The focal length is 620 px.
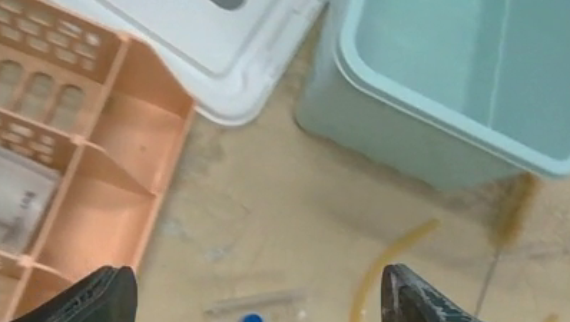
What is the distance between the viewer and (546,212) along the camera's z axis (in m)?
0.623

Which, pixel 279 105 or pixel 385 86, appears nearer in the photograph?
pixel 385 86

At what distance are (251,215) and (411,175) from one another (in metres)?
0.160

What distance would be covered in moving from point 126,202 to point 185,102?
0.090 metres

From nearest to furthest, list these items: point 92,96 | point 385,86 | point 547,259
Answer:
point 385,86
point 92,96
point 547,259

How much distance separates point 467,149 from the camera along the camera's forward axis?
1.511 ft

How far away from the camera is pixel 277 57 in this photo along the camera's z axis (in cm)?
54.2

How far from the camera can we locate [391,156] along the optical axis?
53.2cm

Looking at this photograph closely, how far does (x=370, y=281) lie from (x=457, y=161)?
4.97 inches

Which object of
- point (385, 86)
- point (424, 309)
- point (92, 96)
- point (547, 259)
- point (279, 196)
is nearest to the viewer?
point (424, 309)

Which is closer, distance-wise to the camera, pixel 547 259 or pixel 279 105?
pixel 279 105

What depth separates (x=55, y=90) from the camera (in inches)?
18.44

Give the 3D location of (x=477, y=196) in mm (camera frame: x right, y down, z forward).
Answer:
(187, 35, 597)

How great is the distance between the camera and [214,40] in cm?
52.3

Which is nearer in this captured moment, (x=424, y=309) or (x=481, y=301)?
(x=424, y=309)

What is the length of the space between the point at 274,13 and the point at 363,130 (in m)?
0.141

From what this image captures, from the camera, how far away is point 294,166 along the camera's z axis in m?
0.531

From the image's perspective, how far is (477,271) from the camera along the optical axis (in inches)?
22.46

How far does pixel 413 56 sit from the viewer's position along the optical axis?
613 mm

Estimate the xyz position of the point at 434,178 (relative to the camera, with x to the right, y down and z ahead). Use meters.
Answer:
(0.134, 0.016, 0.552)

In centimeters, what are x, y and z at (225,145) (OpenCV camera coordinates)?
(-4.9, -1.3, 51.3)

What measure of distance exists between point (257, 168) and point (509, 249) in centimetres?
26.4

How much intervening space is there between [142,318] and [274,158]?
170 mm
